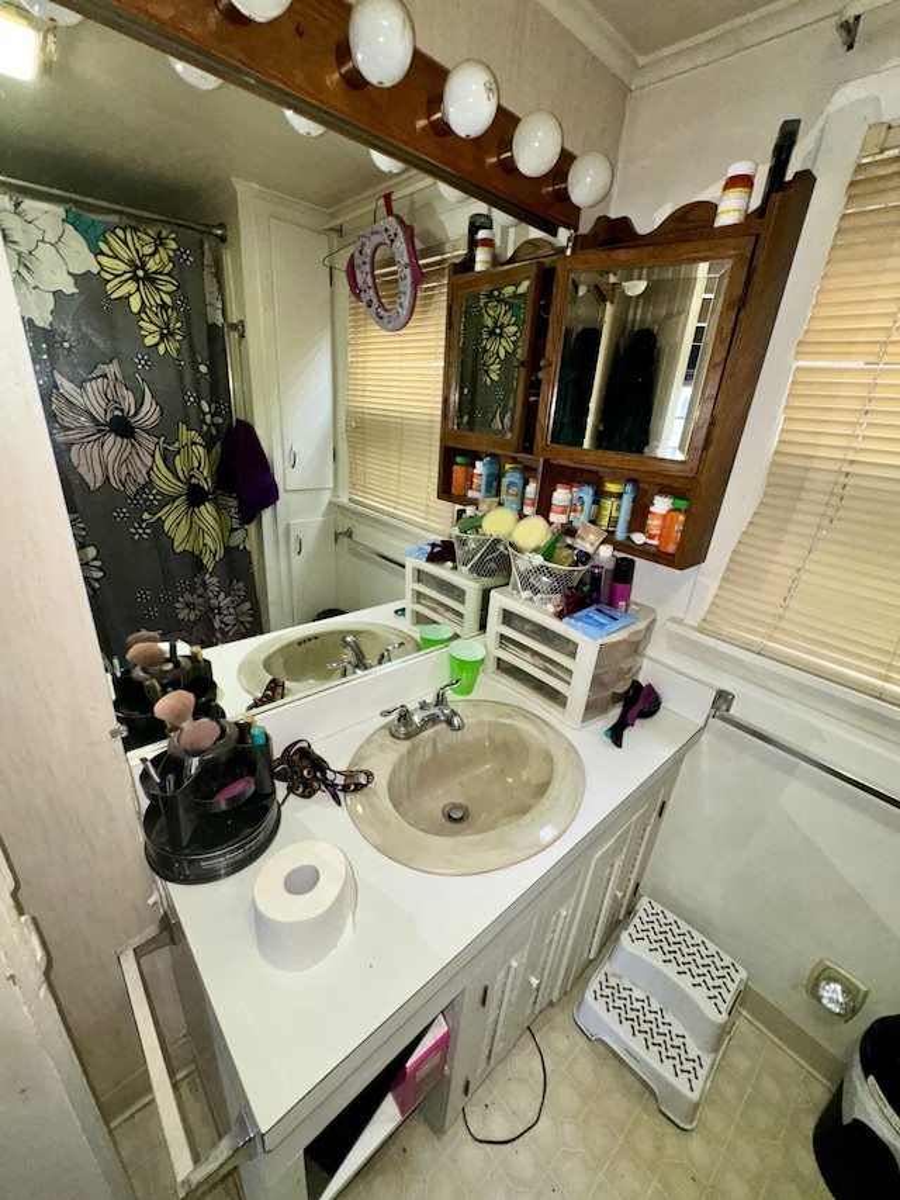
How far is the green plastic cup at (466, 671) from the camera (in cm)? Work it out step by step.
Edge pixels: (466, 639), (466, 697)
Real size across the view ≈ 14.3 cm
Apparent size = 697 - 639 = 58 px
Focal length ≈ 460 px
Depth = focal length × real size / apparent size = 460 × 14.3 / 58 = 113.4 cm
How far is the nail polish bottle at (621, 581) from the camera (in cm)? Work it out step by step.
Edge pixels: (625, 556), (618, 610)
Real size across the view ≈ 12.9 cm
Apparent size = √((625 - 618)² + (610 - 556)²) = 54 px
Depth = focal length × real size / apparent size = 460 × 12.9 / 54 = 109.9 cm
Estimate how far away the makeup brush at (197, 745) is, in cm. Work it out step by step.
Edge pixels: (221, 724), (184, 778)
Real size across the view ≈ 10.0 cm
Apparent size = √((221 - 184)² + (778 - 724)²) = 65 px
Depth = focal length × real size / apparent size = 460 × 10.0 / 65 = 70.8 cm
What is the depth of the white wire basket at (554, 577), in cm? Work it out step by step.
Edge pixels: (508, 550), (589, 569)
Real size across the view ≈ 19.4 cm
Apparent size = √((589 - 508)² + (569 - 550)²) = 83 px
Depth = focal length × real size / apparent size = 460 × 19.4 / 83 = 107.5 cm
